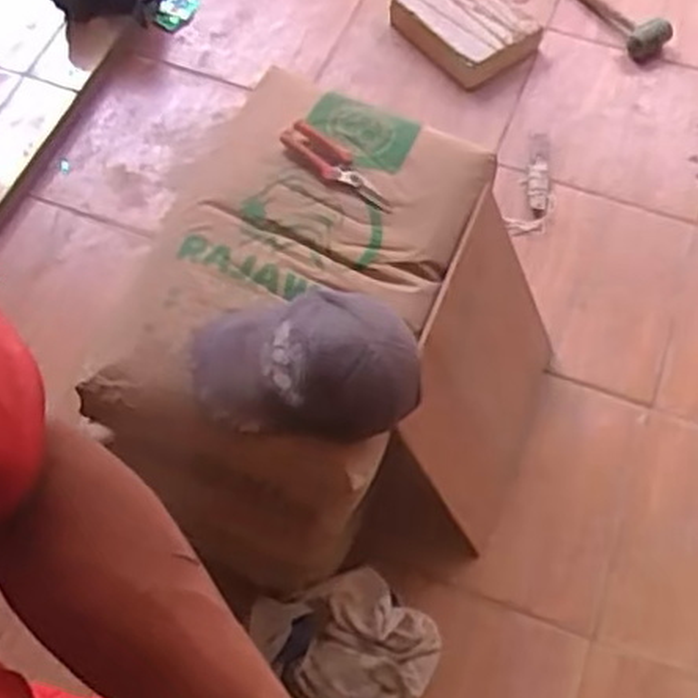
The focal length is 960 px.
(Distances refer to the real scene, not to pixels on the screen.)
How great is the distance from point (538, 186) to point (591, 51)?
0.307 m

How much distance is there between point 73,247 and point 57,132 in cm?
20.8

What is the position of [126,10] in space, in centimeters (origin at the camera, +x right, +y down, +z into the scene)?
(-40.5, -61.7, 172.5)

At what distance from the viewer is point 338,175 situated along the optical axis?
121.9 centimetres

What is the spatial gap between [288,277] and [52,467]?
0.718 metres

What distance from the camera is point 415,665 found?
4.313ft

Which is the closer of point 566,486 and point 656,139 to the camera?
point 566,486

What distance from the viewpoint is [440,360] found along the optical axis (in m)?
1.293

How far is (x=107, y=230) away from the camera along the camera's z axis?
64.28 inches

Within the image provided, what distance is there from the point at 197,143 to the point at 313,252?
60.9 centimetres

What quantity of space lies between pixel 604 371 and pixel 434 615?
1.511ft

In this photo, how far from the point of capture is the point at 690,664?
1341mm

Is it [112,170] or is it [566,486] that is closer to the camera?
[566,486]

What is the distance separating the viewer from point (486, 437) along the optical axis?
4.535 ft

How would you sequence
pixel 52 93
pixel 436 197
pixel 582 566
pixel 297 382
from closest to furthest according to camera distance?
pixel 297 382 → pixel 436 197 → pixel 582 566 → pixel 52 93

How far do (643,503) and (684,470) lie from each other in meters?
0.086

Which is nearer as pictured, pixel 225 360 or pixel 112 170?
pixel 225 360

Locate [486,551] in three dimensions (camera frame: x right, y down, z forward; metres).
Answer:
(0.195, 0.286, 1.375)

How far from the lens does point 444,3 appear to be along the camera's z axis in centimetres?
178.0

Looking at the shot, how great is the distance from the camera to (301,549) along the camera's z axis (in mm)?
1232

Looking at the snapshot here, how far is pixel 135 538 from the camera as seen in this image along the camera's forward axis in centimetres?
44.1

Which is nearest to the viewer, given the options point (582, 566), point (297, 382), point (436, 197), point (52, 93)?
point (297, 382)

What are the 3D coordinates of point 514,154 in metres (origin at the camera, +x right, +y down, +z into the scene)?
(0.299, -0.350, 1.713)
